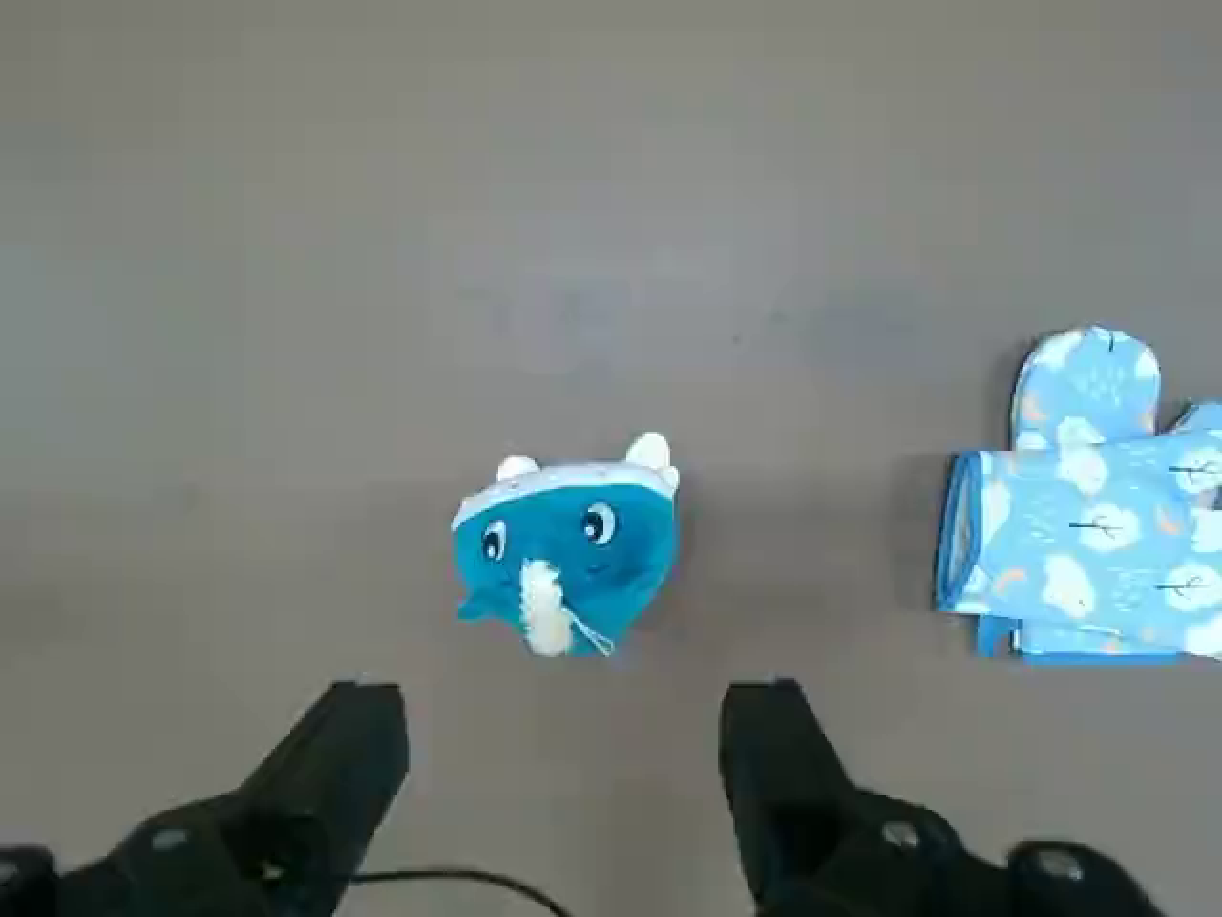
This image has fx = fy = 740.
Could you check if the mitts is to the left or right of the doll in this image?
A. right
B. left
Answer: A. right
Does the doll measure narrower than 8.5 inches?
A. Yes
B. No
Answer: A. Yes
